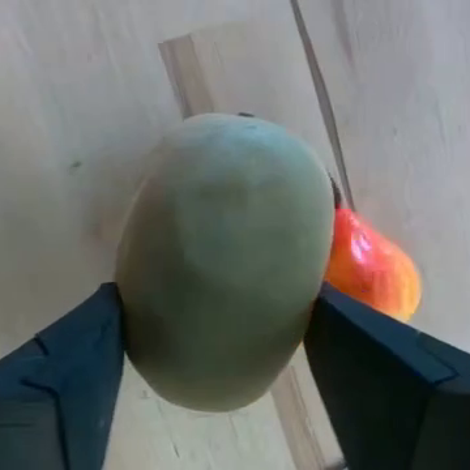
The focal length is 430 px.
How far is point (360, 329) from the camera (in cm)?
7.6
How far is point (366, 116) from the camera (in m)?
0.137
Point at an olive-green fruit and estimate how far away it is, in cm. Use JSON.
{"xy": [223, 261], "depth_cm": 8.4}
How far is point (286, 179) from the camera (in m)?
0.084
